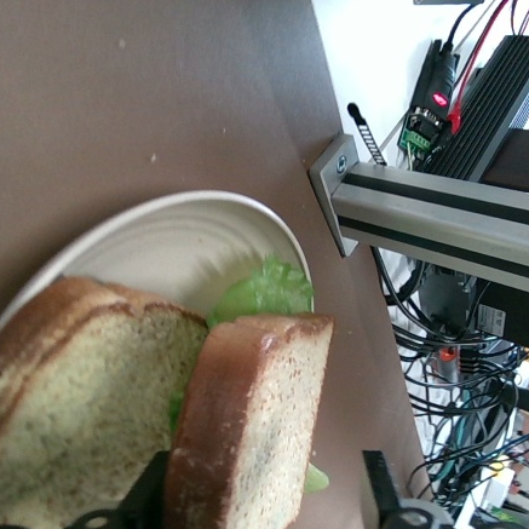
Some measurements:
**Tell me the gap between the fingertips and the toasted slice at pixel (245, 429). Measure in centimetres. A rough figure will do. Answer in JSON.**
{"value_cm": 4}

